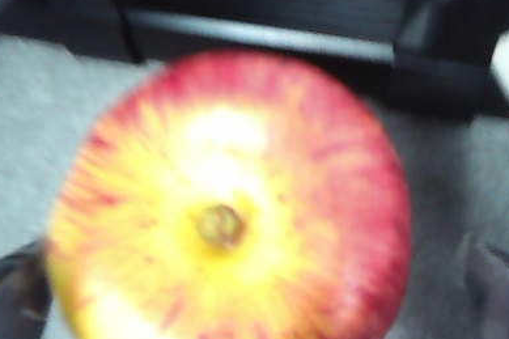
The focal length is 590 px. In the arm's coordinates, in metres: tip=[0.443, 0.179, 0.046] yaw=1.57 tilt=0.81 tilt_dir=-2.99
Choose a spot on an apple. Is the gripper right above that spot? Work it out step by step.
Apple: at (228, 231)
Spot straight below the gripper: (263, 250)
Gap right in the image ≈ -0.001 m
Gap up in the image ≈ -0.005 m (as if seen from straight overhead; perspective puts the point's pixel above the landing spot)
Image right, in the arm's axes = (cos(yaw), sin(yaw)) = (cos(1.57), sin(1.57)) = (0.001, 1.000)
Image up, in the arm's axes = (-sin(yaw), cos(yaw)) = (-1.000, 0.001)
Move = gap right × image right + gap up × image up = -0.001 × (0.001, 1.000) + (-0.005) × (-1.000, 0.001) = (0.005, -0.001) m
Goal = tip + move = (0.443, 0.179) + (0.005, -0.001) = (0.448, 0.178) m
Length of the move = √(0.005² + (-0.001)²) = 0.005 m
Lined up (within 0.02 m)? 0.005 < 0.02, so yes
